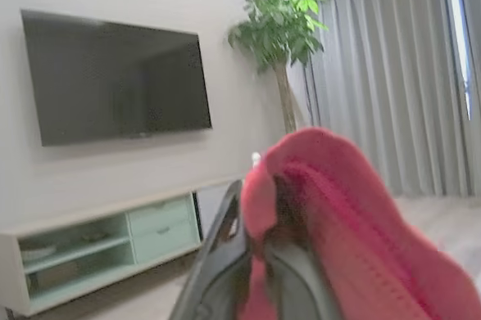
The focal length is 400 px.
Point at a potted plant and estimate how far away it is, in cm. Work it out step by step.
Position in the image: (274, 35)
Edge pixels: (227, 38), (306, 64)
Span in the image = sqrt((306 - 227)^2 + (64 - 38)^2) = 83 px
Physical span ≈ 67.4 cm
Distance = focal length * physical span / span in the image = 400 * 67.4 / 83 = 324.8 cm
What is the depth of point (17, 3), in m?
2.117
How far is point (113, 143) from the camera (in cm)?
244.5
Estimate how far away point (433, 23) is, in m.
3.283
